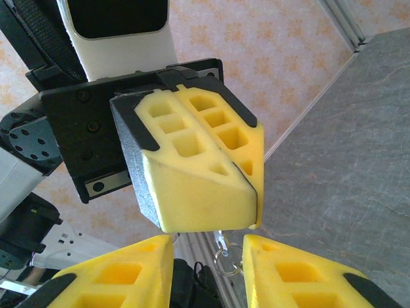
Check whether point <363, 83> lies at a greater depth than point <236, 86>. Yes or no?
No.
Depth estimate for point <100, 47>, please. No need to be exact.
It's about 0.11 m away.
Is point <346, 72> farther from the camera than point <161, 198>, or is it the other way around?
Looks like point <346, 72>.
